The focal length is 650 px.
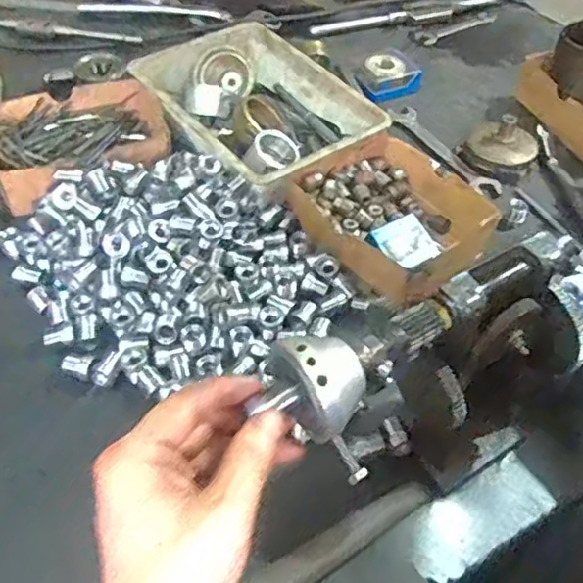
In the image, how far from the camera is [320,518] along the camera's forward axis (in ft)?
1.45

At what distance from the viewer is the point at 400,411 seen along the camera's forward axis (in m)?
0.49

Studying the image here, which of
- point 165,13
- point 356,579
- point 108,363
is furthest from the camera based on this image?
point 165,13

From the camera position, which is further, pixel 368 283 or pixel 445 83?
pixel 445 83

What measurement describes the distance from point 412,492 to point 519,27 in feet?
2.46

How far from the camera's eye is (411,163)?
25.76 inches

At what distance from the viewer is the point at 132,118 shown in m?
0.72

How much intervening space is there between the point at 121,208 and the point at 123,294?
84mm

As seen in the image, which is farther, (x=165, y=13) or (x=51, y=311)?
(x=165, y=13)

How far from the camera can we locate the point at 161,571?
255 mm

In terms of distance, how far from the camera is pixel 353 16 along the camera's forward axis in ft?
3.06

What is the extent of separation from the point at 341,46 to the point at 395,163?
272 millimetres

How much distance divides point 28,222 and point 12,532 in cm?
27.9

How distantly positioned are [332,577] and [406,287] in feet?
0.75

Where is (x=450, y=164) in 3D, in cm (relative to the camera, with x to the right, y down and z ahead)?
(17.7, -14.2, 71.2)

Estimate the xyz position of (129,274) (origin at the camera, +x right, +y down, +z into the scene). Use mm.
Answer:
(-136, -14, 550)

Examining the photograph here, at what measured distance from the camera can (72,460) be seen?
486 millimetres

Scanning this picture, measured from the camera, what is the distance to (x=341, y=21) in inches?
36.14

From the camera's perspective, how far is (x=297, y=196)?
1.956ft

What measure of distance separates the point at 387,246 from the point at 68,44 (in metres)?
0.53

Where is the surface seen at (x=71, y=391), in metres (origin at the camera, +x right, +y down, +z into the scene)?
(-0.168, 0.075, 0.505)

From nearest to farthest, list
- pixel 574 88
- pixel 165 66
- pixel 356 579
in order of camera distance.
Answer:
pixel 356 579
pixel 165 66
pixel 574 88

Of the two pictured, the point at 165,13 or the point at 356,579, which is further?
the point at 165,13
